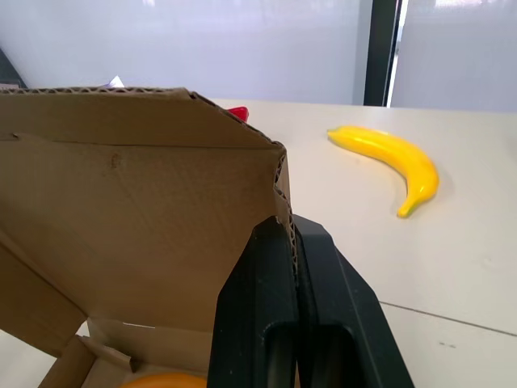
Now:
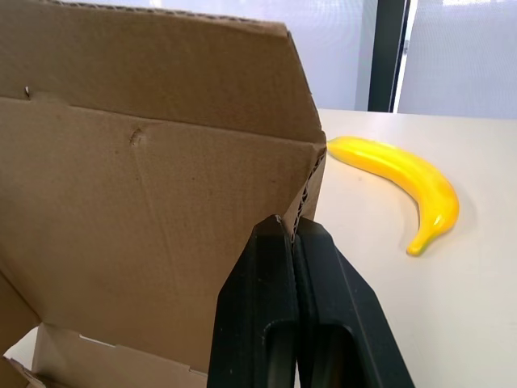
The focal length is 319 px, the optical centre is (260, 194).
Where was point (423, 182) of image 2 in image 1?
[410, 161]
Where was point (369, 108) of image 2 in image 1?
[365, 103]
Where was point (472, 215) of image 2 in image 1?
[450, 187]
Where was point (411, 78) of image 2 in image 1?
[402, 74]
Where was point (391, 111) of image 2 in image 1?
[385, 104]
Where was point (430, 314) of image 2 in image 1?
[415, 258]
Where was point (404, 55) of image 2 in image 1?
[396, 56]
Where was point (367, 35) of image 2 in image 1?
[362, 37]
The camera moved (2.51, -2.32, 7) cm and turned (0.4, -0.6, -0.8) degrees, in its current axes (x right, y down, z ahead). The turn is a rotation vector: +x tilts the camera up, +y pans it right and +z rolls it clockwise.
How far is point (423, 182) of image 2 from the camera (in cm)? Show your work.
In image 1: (410, 161)
Lens distortion: small
With the camera's turn undone = (410, 161) rotated by (-0.4, 0.6, 0.8) degrees = (414, 165)
Shift in y = 165 − 182 = -17 px
Pixels from centre = 165 − 194 = -29 px
Depth = (focal length × move down − pixels from centre × move ahead) / shift = (319 × (-2.32) − (-29) × 7) / (-17) = (-740.08 − (-203)) / (-17) = -537.08 / (-17) = 31.6 cm
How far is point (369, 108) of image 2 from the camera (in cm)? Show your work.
In image 1: (365, 103)
Lens distortion: small
With the camera's turn undone = (365, 103) rotated by (-0.4, 0.6, 0.8) degrees = (370, 107)
Shift in x = 370 − 369 = 1 px, too small to triangulate
Estimated depth ≈ 68.2 cm
